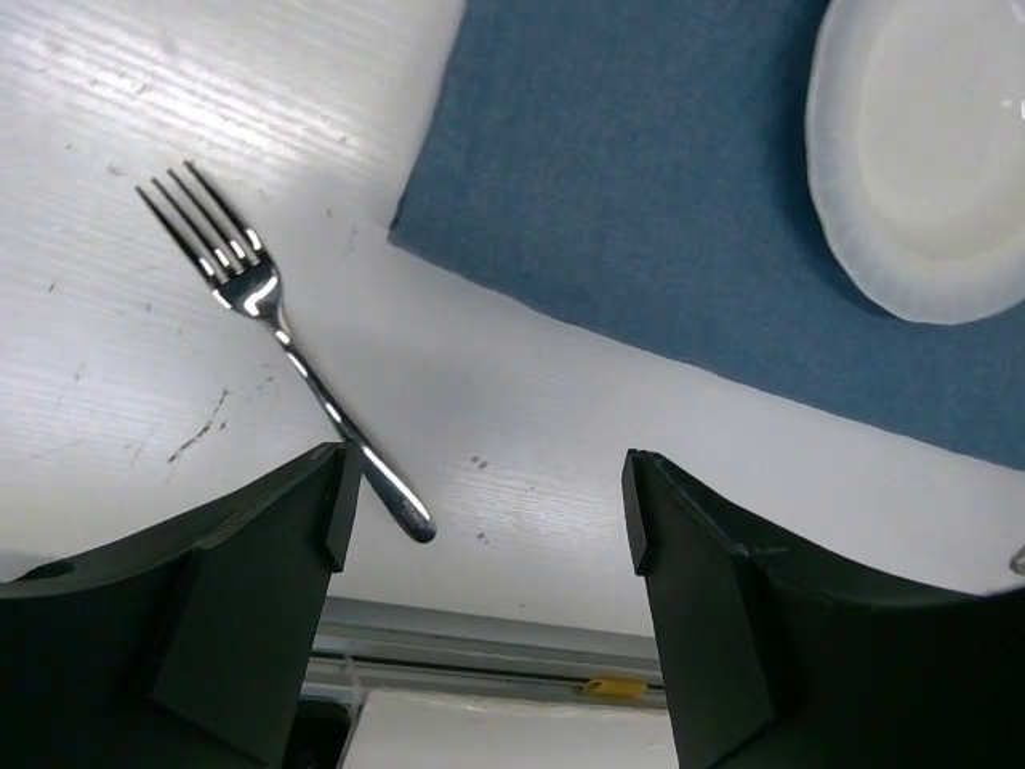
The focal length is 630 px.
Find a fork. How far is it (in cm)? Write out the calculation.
Pixel: (233, 260)
Edges: (168, 173), (433, 535)
Size in the image = √((433 − 168)² + (535 − 173)²) = 449 px
True size ≈ 19.0 cm
Distance = focal length × true size / size in the image = 630 × 19.0 / 449 = 26.7 cm
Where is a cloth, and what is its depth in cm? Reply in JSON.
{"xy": [610, 177], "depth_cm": 27.6}
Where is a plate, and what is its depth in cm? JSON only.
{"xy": [916, 92], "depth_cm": 30.7}
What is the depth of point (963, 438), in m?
0.389
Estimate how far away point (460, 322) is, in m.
0.281
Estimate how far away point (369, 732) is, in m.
0.324
